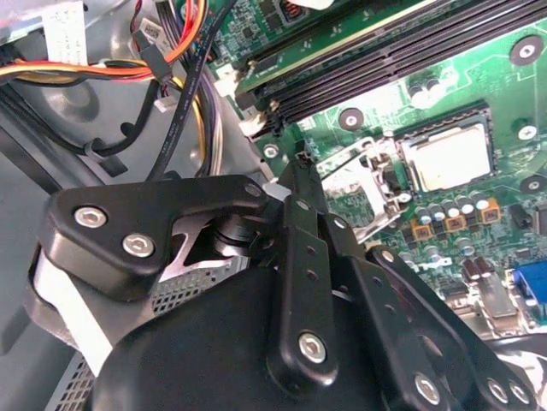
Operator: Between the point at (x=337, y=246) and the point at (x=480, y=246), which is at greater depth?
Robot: The point at (x=480, y=246).
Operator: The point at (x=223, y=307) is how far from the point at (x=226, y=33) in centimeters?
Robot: 12.1 cm.
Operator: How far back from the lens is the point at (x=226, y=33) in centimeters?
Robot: 14.5 cm.
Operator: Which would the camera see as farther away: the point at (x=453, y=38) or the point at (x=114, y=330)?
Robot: The point at (x=453, y=38).
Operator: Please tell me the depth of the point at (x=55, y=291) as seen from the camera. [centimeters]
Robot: 7.1 cm.
